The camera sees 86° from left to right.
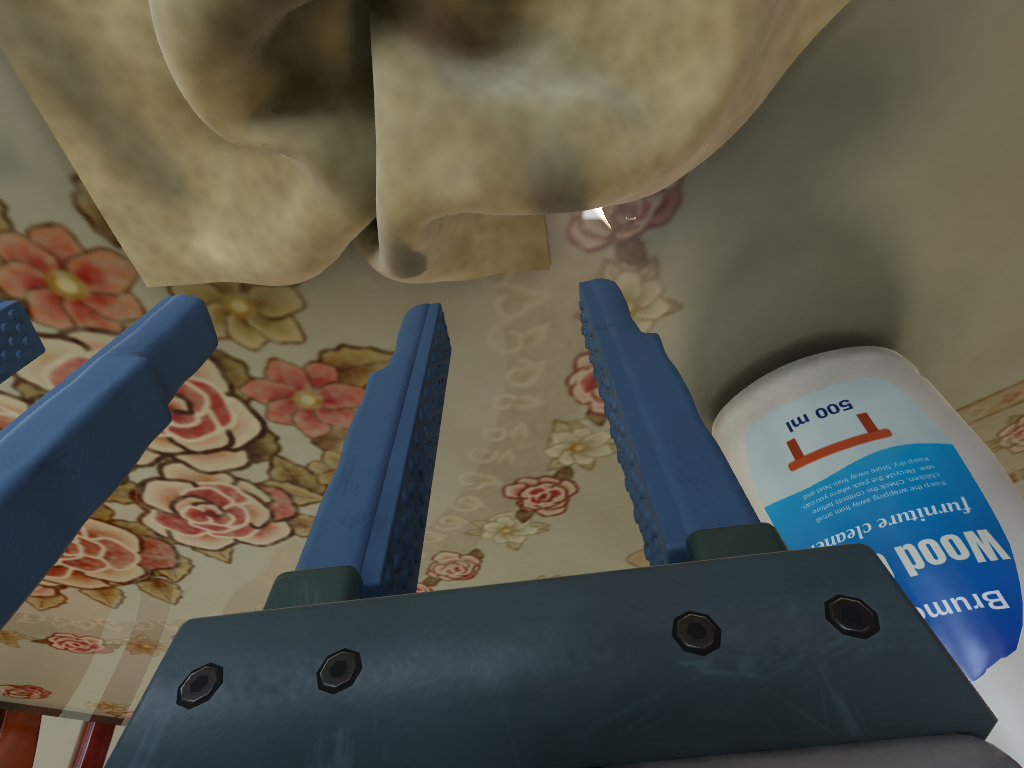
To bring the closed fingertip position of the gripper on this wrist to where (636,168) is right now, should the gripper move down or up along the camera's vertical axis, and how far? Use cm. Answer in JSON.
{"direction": "up", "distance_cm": 3.8}

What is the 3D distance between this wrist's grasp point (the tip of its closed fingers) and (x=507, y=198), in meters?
0.037

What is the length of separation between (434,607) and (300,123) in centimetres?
13.9

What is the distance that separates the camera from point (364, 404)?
0.393 ft

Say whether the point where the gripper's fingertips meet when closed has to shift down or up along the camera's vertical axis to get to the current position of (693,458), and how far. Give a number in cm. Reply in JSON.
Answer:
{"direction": "down", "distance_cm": 3.3}

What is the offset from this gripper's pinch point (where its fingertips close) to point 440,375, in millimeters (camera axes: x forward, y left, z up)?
(-21, 19, -18)

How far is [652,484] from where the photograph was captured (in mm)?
88

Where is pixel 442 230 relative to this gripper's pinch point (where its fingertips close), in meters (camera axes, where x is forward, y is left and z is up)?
(0.004, 0.022, 0.028)

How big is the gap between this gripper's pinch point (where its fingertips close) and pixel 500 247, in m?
0.042

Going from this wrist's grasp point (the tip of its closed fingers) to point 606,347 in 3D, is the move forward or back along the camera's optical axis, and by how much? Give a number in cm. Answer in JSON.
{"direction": "back", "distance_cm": 4.1}

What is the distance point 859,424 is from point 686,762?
209 mm

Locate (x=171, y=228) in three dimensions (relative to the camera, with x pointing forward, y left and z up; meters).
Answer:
(0.187, 0.117, 0.053)

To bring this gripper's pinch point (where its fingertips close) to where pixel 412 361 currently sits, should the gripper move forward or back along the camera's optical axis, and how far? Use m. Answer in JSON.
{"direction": "back", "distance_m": 0.034}

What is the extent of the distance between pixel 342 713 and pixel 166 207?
0.186 m

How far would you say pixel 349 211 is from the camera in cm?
16.4

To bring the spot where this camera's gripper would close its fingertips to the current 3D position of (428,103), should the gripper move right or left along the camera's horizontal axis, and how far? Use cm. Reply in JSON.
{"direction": "left", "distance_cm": 2.0}

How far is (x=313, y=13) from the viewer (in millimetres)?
143

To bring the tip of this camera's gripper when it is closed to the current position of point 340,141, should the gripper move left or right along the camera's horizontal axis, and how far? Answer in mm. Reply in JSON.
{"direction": "left", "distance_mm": 48}

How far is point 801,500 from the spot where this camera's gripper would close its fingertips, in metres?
0.139

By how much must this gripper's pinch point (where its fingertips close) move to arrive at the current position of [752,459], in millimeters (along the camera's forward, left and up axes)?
(72, -105, -54)
